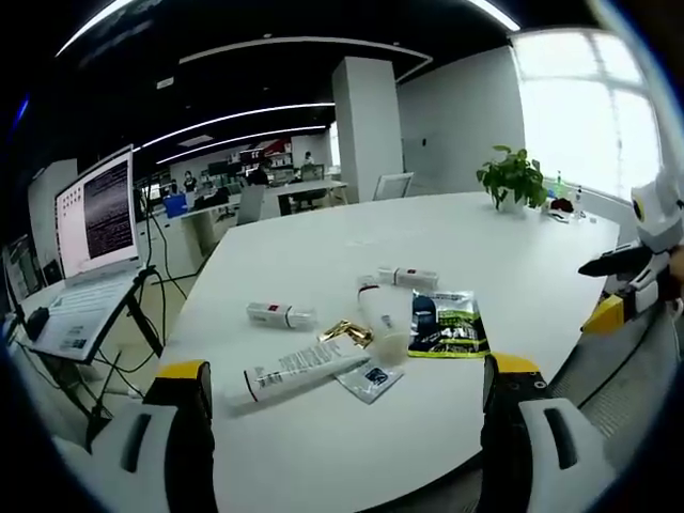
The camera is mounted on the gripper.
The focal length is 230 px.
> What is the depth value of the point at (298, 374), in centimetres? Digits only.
23.5
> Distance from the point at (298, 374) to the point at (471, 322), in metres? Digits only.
0.264
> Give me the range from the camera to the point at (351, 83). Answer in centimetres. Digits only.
235.9
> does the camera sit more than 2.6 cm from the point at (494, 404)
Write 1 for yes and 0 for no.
1
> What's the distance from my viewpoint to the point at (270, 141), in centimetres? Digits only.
525.5
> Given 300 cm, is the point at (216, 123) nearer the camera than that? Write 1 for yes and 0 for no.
0
